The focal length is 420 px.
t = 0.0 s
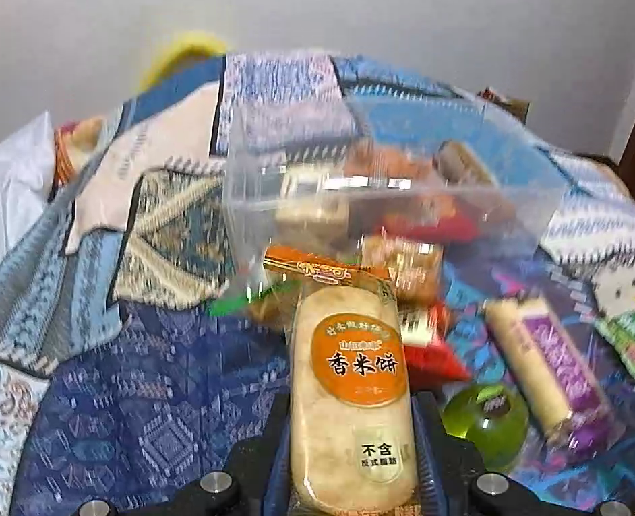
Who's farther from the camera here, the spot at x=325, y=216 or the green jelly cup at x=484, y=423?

I'd go with the spot at x=325, y=216.

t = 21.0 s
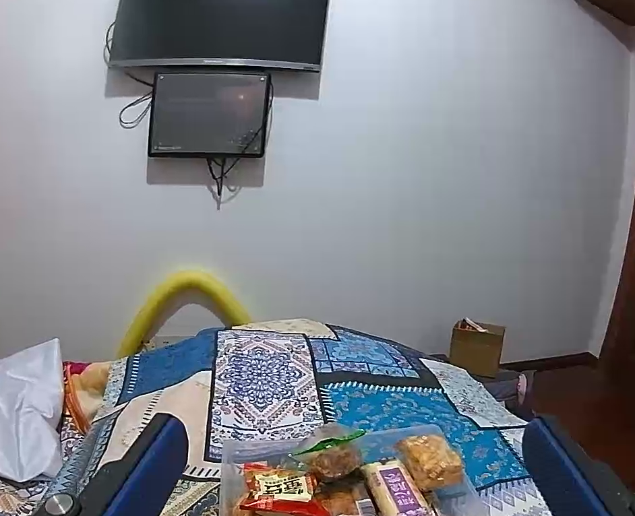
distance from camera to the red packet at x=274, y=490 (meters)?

About 0.347 m.

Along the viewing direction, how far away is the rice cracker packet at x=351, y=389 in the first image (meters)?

0.103 m or so.

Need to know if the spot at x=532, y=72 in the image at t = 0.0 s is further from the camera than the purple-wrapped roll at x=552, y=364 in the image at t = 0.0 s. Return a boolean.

True

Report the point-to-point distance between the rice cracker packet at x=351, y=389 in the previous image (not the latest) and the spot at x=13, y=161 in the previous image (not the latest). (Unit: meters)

About 0.884 m, straight-line.

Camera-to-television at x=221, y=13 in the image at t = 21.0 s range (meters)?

Roughly 1.174 m from the viewpoint.

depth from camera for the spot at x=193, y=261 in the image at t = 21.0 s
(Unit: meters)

1.427 m or so.

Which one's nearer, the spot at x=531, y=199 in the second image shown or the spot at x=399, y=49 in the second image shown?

The nearer one is the spot at x=399, y=49 in the second image shown.

